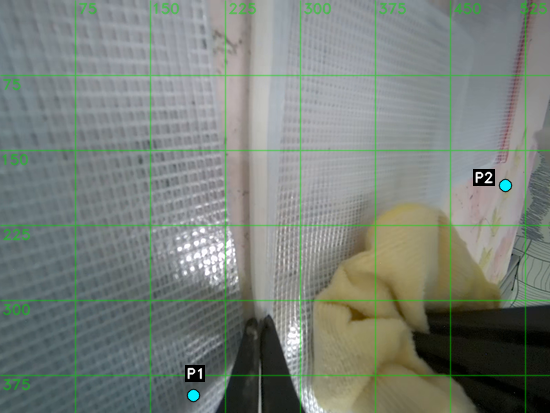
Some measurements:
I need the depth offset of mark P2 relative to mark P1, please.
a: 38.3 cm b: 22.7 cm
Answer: b
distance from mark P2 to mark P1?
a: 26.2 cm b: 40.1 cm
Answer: b
